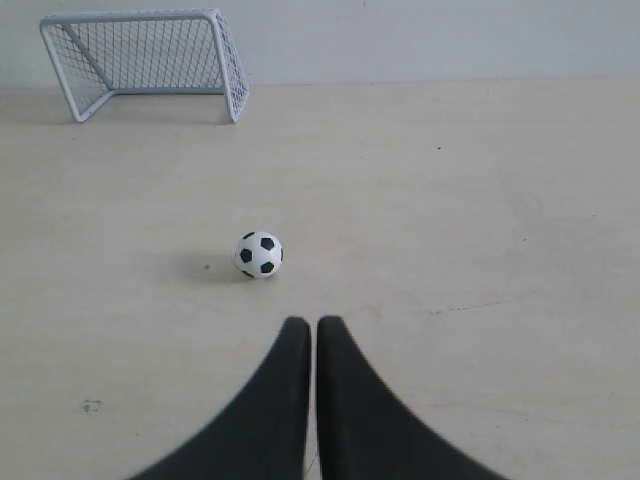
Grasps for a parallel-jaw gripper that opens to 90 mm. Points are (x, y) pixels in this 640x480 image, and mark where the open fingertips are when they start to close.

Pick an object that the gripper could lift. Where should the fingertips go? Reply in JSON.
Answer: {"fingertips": [[212, 267], [310, 270]]}

